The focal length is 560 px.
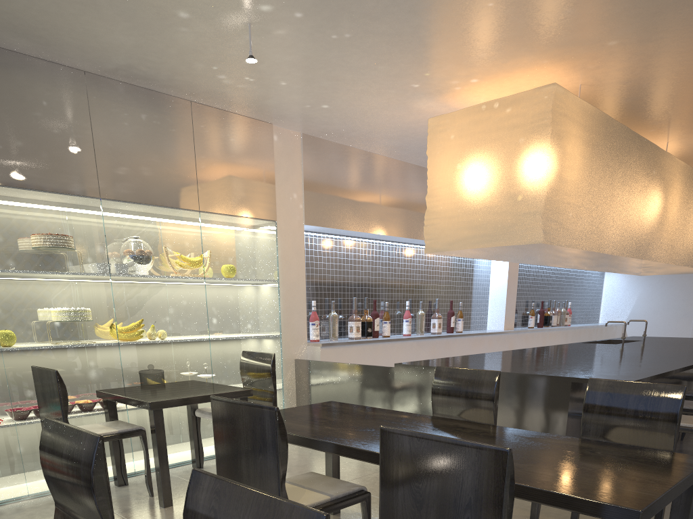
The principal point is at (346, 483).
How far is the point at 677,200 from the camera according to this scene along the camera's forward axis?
2462 millimetres

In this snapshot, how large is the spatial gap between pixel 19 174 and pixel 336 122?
113 cm

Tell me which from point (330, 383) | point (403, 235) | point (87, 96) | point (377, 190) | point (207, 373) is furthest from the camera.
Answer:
point (403, 235)

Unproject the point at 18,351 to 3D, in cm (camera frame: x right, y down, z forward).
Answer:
(-96, -39, 164)

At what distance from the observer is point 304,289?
2.37 meters

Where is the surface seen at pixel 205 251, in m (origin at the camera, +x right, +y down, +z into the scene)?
(-0.51, -0.83, 2.00)

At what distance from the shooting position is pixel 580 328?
4.22m

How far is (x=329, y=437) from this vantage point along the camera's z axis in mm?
1105

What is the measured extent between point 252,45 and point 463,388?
1.06 m

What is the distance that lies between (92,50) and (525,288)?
314cm

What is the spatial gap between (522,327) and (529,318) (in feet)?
0.39

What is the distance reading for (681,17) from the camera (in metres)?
1.34

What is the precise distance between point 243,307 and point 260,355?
26 centimetres

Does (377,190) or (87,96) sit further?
(377,190)

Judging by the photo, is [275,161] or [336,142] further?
[336,142]

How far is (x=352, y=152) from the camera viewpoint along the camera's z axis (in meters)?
2.39

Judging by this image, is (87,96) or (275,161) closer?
(87,96)

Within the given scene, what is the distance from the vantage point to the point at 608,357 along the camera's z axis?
7.28 feet

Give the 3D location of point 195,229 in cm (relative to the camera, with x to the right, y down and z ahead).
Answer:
(-53, -89, 195)

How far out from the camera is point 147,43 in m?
1.45

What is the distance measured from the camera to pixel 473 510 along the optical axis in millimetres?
670

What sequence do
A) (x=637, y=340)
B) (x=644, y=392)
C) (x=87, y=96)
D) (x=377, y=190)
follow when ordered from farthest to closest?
1. (x=637, y=340)
2. (x=377, y=190)
3. (x=87, y=96)
4. (x=644, y=392)

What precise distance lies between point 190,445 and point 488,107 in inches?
58.0
